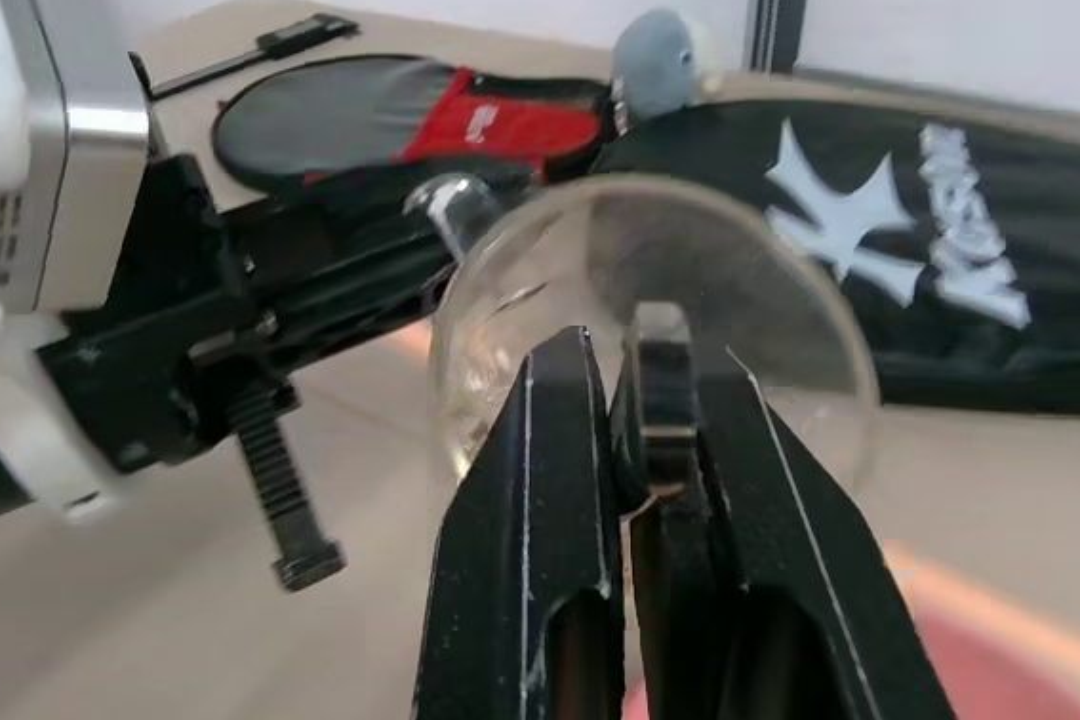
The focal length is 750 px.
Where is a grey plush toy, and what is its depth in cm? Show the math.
Location: (665, 65)
Opposite edges: (614, 78), (711, 43)
Span in the image = sqrt((711 - 614)^2 + (78 - 43)^2) = 103 px
Physical span: about 6.1 cm
Distance = focal length * physical span / span in the image = 750 * 6.1 / 103 = 44.4 cm
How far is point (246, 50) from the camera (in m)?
0.656
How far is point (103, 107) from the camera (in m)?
0.101
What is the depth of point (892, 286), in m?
0.316
